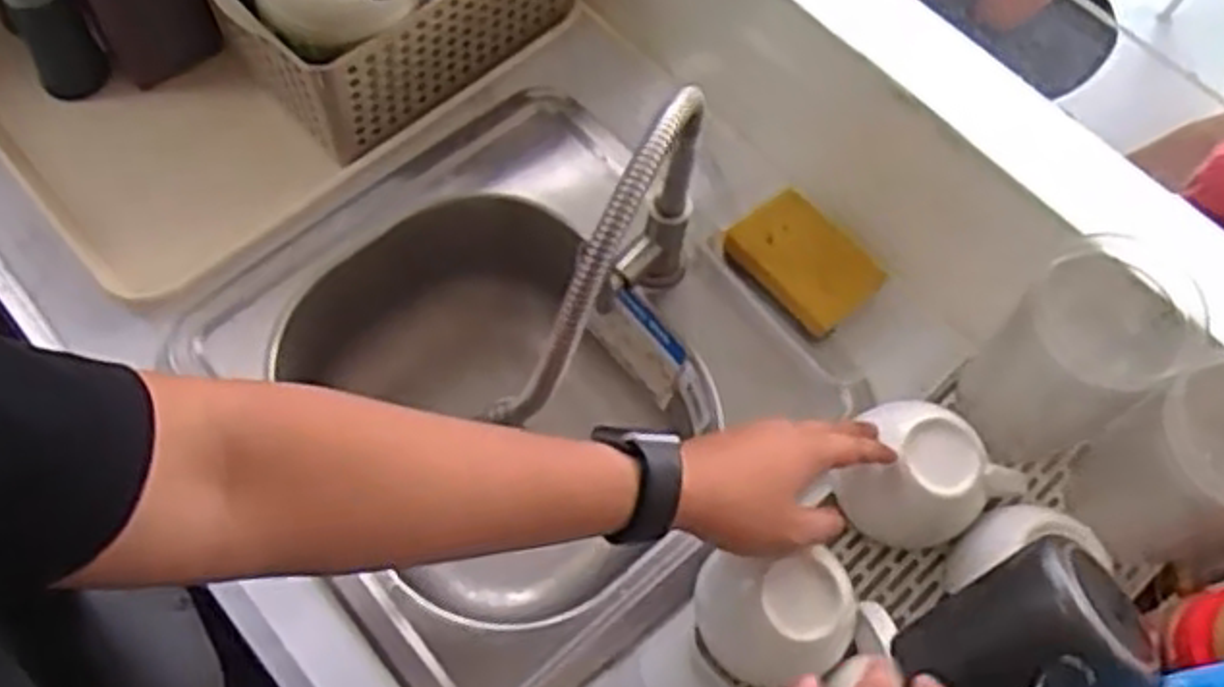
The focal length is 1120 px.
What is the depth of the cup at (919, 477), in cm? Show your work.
Edges: (832, 479), (1022, 478)
Physical span ≈ 11.9 cm
Apparent span = √((1022 − 832)² + (479 − 478)²) = 190 px
Distance from the camera = focal length × physical span / apparent span = 1120 × 11.9 / 190 = 70.1 cm
